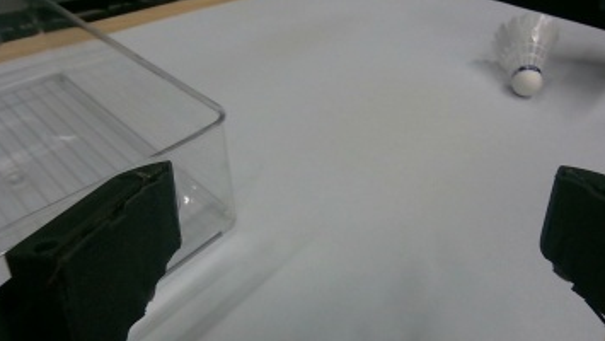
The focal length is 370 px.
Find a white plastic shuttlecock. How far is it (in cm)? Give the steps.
Pixel: (527, 36)
Endpoints: (495, 43), (543, 59)
Span in the image = sqrt((543 - 495)^2 + (59 - 43)^2) = 51 px
Actual span: about 5.3 cm
Distance = focal length * actual span / span in the image = 370 * 5.3 / 51 = 38.5 cm
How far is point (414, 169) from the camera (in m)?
0.27
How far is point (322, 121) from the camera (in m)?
0.31
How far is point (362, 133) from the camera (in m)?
0.30
